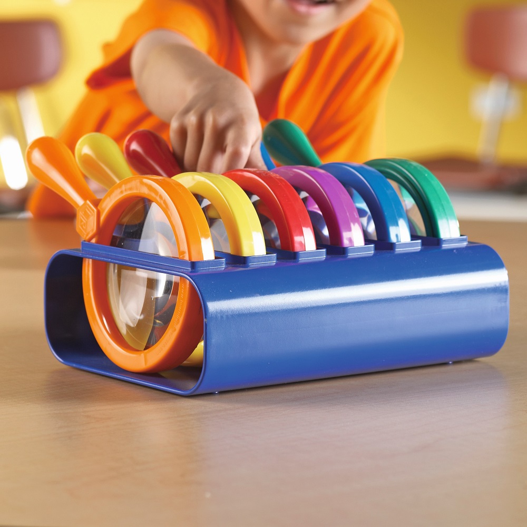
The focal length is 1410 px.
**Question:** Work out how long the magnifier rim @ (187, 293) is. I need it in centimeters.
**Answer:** 11.6

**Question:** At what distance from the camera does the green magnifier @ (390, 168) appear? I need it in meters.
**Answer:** 0.946

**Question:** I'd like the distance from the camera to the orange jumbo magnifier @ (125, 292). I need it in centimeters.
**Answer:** 88.4

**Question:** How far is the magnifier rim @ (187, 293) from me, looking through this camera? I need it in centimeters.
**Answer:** 82.3

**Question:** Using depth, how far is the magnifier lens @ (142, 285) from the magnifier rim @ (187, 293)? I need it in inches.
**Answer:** 2.1

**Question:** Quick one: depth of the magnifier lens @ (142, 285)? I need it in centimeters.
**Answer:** 86.8

